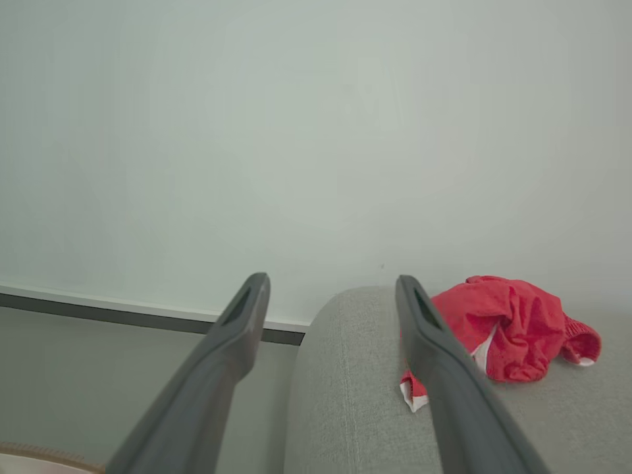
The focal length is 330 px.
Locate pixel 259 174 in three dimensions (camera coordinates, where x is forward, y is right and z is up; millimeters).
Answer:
(646, -111, 120)

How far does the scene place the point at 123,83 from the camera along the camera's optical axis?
59.0 cm

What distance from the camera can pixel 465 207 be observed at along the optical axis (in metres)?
0.66

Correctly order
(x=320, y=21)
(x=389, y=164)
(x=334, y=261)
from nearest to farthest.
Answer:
1. (x=320, y=21)
2. (x=389, y=164)
3. (x=334, y=261)

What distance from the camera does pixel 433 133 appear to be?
60.7 centimetres

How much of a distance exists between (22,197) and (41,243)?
0.334 ft

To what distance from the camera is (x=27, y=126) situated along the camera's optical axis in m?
0.62

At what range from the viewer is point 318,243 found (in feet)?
2.30

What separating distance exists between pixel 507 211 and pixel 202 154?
625 mm

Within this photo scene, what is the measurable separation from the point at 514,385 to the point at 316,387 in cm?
20.1

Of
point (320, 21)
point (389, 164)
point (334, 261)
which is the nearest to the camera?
point (320, 21)

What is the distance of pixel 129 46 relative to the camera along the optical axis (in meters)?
0.57

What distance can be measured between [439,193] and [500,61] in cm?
24.7

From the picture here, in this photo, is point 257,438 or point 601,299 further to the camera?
point 601,299

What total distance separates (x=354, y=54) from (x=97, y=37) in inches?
16.83

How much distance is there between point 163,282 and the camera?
2.444ft

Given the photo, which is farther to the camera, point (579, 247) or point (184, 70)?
point (579, 247)

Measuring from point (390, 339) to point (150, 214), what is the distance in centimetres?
55.7

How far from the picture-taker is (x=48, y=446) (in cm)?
50.1

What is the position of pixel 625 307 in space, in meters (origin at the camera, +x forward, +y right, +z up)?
(0.745, 0.795, -0.179)

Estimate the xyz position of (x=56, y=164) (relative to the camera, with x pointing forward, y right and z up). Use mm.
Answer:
(645, -497, 139)

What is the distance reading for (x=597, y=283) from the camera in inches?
28.40
